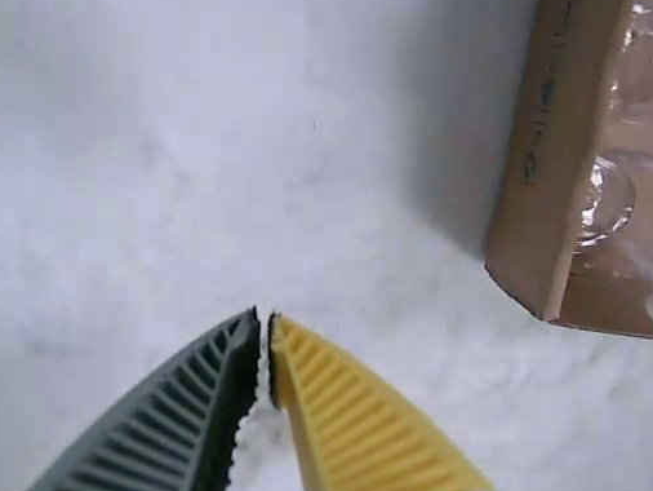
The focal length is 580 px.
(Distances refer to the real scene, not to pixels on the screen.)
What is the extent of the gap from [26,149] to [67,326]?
0.064 m

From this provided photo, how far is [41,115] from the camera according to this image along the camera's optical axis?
19.1cm

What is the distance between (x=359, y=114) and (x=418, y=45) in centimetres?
3.0

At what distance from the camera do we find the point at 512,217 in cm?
19.8

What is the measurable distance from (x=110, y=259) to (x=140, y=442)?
124 mm

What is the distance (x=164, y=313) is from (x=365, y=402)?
0.124 metres

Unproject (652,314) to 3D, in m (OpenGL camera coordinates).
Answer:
(0.124, -0.026, -0.227)

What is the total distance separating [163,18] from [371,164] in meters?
0.084

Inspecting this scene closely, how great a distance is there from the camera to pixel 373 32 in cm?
19.5

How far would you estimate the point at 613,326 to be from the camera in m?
0.219

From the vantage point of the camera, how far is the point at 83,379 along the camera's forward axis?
0.700 feet

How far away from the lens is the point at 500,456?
0.237 metres

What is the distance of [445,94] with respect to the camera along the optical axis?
0.202 meters

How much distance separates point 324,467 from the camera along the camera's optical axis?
0.093 m

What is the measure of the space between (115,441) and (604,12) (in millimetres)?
159

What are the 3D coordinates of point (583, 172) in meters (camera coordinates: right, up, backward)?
(0.069, 0.019, -0.158)

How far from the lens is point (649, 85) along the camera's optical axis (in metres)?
0.201

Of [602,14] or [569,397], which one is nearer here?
[602,14]

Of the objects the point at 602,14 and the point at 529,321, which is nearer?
the point at 602,14

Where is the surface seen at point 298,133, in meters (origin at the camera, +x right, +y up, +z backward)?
(-0.010, 0.039, -0.200)
